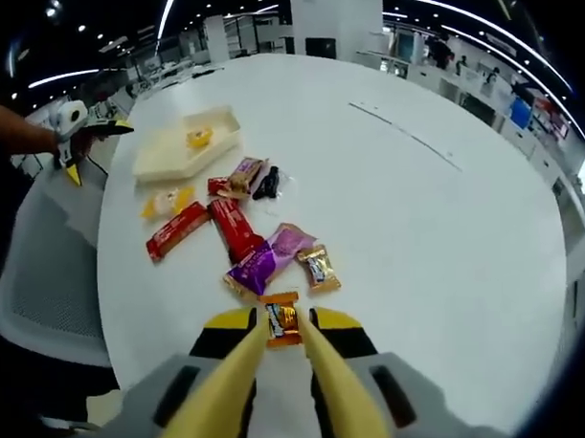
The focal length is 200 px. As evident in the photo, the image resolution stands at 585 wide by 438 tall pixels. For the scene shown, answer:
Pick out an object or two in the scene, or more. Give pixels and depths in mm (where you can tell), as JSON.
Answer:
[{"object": "purple packet", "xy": [268, 262], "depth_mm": 167}, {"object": "white table", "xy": [440, 238], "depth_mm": 188}, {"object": "yellow sweet", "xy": [168, 202], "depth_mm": 218}, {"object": "yellow-wrapped sweet", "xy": [199, 138], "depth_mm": 298}, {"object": "mesh chair", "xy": [48, 276]}, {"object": "dark wrapper", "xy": [266, 181], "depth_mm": 237}]

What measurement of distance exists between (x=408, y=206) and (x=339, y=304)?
0.148m

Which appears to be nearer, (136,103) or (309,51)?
(136,103)

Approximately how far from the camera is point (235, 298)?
0.165 metres

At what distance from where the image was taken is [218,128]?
0.348m

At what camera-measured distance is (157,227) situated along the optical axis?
0.218 metres

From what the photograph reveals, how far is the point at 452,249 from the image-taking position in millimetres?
178

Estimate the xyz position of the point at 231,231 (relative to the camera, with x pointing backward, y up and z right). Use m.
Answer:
(-0.193, -0.013, -0.061)

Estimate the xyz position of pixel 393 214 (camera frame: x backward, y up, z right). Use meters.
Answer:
(-0.212, 0.005, 0.116)

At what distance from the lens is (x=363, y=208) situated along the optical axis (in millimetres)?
219

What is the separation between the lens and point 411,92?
54.6cm

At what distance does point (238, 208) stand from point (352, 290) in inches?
5.69

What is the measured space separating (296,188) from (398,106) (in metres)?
0.428

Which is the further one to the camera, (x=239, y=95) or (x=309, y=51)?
(x=309, y=51)

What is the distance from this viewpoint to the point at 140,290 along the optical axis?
0.165 meters

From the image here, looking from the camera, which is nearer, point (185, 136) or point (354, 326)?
point (354, 326)

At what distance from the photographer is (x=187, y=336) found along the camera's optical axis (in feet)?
0.462

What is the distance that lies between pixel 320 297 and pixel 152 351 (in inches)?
6.76
